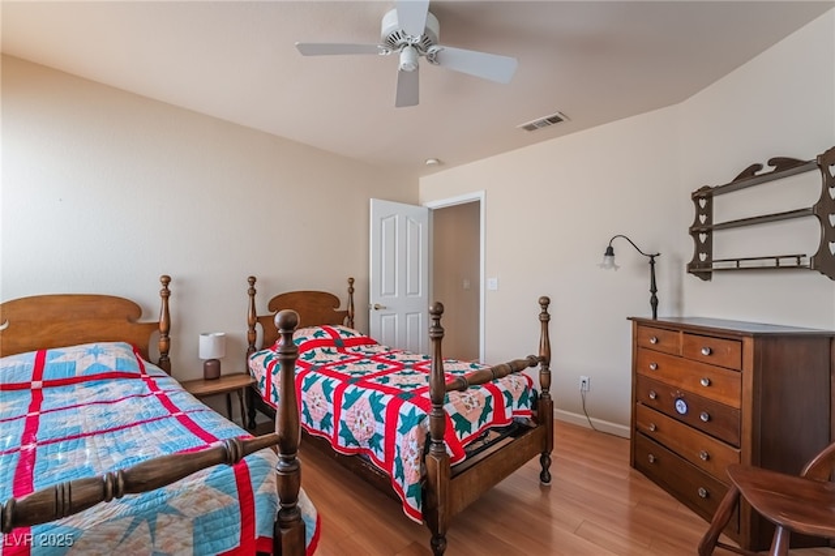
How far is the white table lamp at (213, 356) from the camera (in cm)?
275.4
